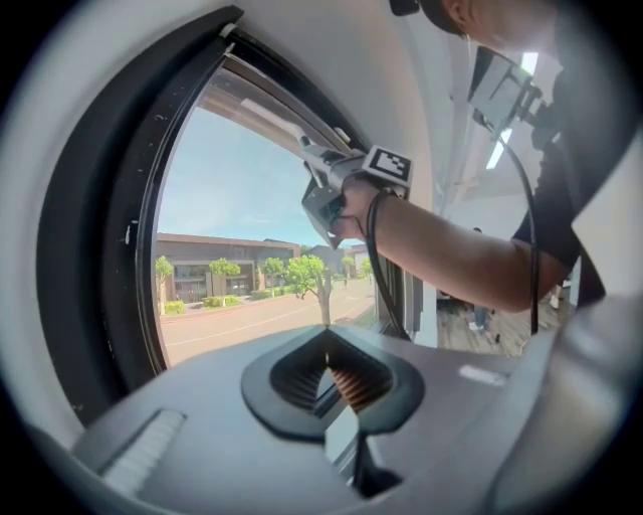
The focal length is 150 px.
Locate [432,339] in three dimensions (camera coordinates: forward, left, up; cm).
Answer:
(158.3, -145.9, -113.7)

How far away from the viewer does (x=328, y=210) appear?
0.621 ft

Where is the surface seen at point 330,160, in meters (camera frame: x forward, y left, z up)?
(0.204, -0.012, 0.138)

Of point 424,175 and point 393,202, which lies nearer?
point 393,202

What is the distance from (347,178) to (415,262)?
4.99 inches

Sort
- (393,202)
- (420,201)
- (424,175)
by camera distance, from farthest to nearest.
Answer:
(420,201), (424,175), (393,202)

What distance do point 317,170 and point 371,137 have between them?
55.0 centimetres

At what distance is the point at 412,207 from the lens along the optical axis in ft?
0.493

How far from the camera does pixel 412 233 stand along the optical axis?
14.5cm

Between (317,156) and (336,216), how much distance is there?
11.0 cm

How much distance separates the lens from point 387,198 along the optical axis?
0.158m

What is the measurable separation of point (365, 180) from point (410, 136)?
25.68 inches

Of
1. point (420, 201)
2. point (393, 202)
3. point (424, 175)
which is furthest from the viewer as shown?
point (420, 201)

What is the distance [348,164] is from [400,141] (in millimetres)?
646

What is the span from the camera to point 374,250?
155 millimetres

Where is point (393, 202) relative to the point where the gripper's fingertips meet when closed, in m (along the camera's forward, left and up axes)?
(0.045, -0.071, 0.110)

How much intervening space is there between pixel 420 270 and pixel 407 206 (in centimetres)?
7.3

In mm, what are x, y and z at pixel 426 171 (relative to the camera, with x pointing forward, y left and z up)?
(766, -650, 512)

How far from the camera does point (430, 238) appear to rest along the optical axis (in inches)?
5.51

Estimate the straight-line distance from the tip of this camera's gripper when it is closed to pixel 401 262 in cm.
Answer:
11.1

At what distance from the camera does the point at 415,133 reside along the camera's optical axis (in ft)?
1.624

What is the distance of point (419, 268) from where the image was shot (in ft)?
0.507

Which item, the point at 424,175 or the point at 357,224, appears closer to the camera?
the point at 357,224

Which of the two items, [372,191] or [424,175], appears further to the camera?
[424,175]

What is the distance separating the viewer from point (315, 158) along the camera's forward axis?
0.215m
